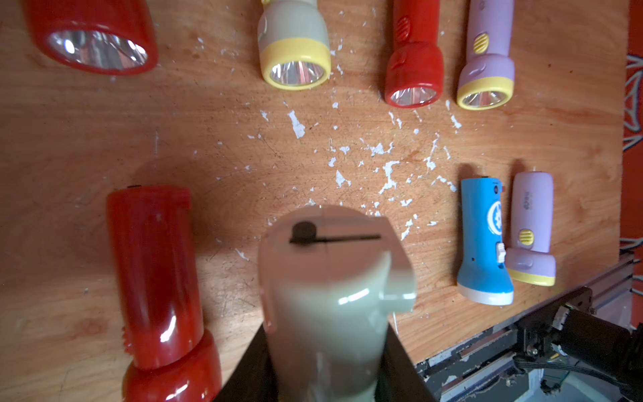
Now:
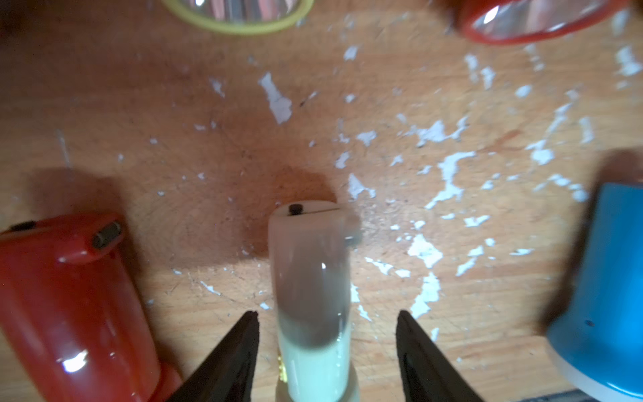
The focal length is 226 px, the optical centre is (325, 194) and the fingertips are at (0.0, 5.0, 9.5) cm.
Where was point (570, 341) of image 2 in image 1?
[468, 273]
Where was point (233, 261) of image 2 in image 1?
[261, 230]
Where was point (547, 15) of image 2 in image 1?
[419, 97]
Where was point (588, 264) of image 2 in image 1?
[464, 226]
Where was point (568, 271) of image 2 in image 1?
[458, 236]
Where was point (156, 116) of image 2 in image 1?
[225, 128]
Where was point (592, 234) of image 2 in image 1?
[463, 209]
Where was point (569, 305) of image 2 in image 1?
[463, 256]
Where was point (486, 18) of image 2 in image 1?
[395, 96]
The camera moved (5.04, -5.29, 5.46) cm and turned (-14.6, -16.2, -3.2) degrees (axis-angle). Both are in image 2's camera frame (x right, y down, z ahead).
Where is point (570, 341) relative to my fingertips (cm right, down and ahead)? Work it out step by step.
In image 1: (468, 273)
Lens distortion: small
Without the rotation = (468, 273) rotated by (14.6, 16.2, 3.2) degrees = (560, 235)
Shift in y = 235 - 341 = -106 px
Pixels from centre = 235 - 194 = 41 px
Depth = (focal length · move down - pixels from centre · move ahead) / shift = (226 · (-5.29) - 41 · 5.46) / (-106) = (-1195.54 - 223.86) / (-106) = -1419.4 / (-106) = 13.4 cm
Right of the camera ≈ 14.6 cm
Down from the camera ≈ 8.3 cm
Offset = (right, down, depth) - fingertips = (14.6, 8.3, 13.4) - (0.0, 5.0, 9.5) = (14.6, 3.3, 3.9) cm
Between the fingers? no
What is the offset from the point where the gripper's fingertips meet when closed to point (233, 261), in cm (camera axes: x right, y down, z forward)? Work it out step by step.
In image 1: (261, 230)
Lens distortion: small
Without the rotation = (261, 230) rotated by (14.6, 16.2, 3.2) degrees = (327, 170)
Shift in x = 327 - 233 = 94 px
Pixels from centre = 327 - 325 = 2 px
Depth = (focal length · move right - pixels from centre · move ahead) / shift = (226 · 5.04 - 2 · 5.46) / 94 = (1139.04 - 10.92) / 94 = 1128.12 / 94 = 12.0 cm
Right of the camera ≈ -4.9 cm
Down from the camera ≈ 3.3 cm
Offset = (right, down, depth) - fingertips = (-4.9, 3.3, 12.0) - (0.0, 5.0, 9.5) = (-4.9, -1.7, 2.5) cm
Between the fingers? no
